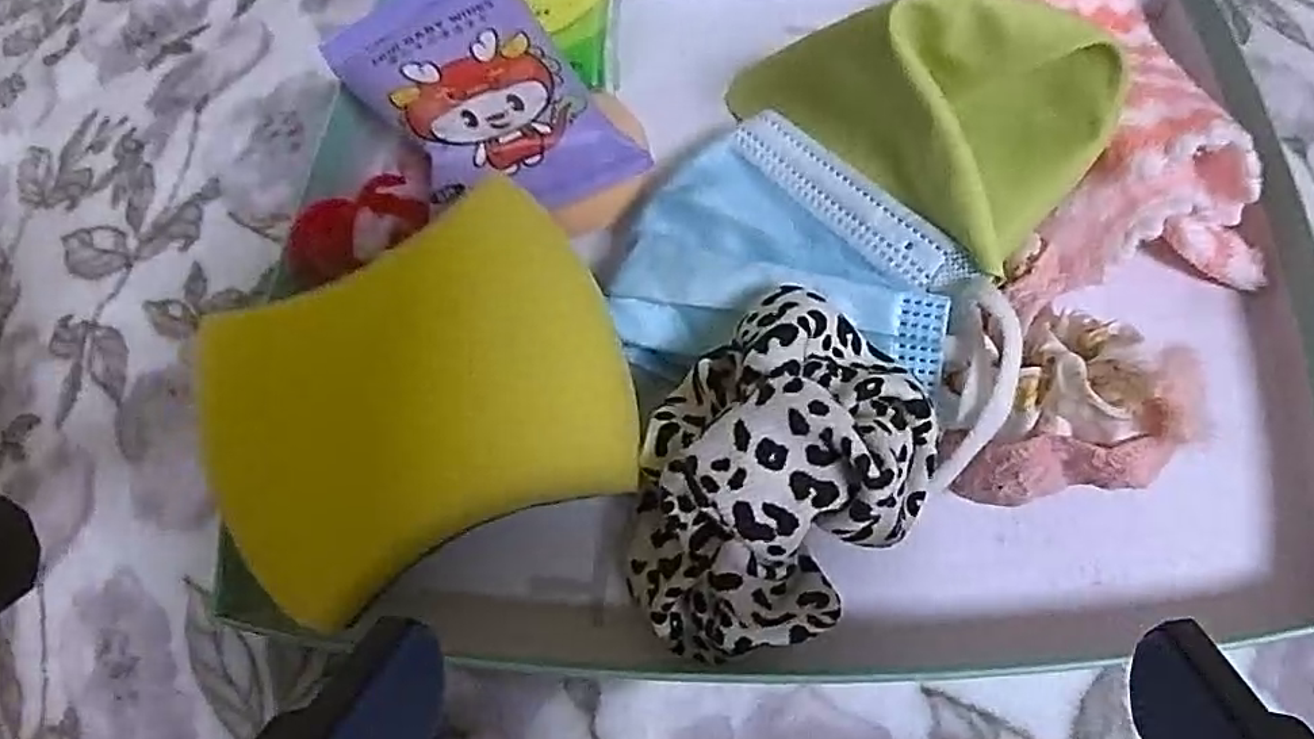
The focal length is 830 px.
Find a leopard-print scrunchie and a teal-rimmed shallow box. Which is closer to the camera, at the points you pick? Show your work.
Leopard-print scrunchie: pixel (790, 436), depth ~ 15.0 cm
Teal-rimmed shallow box: pixel (1256, 533), depth ~ 19.8 cm
Compare the depths: 15.0 < 19.8
Answer: leopard-print scrunchie
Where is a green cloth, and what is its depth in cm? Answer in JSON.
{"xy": [970, 99], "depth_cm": 19.1}
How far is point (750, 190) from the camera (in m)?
0.21
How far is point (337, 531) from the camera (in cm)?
15.4
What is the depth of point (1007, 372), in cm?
17.3
